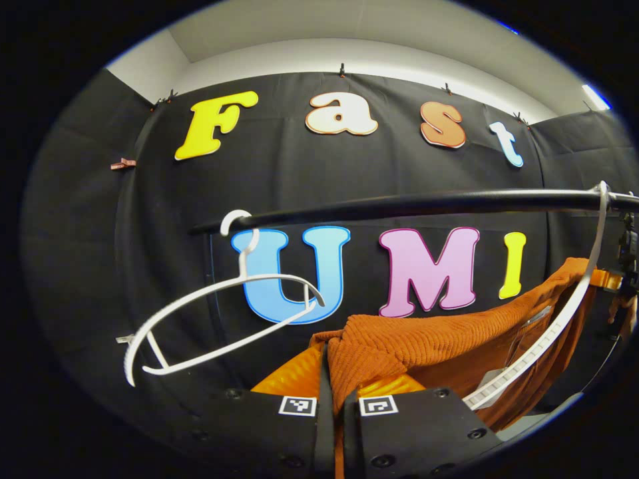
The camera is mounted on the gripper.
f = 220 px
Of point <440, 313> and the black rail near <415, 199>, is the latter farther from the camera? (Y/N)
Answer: N.
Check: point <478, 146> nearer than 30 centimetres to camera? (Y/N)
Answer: N.
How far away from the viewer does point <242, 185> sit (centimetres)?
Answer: 56.7 centimetres.
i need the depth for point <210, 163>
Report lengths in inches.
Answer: 22.5 inches.
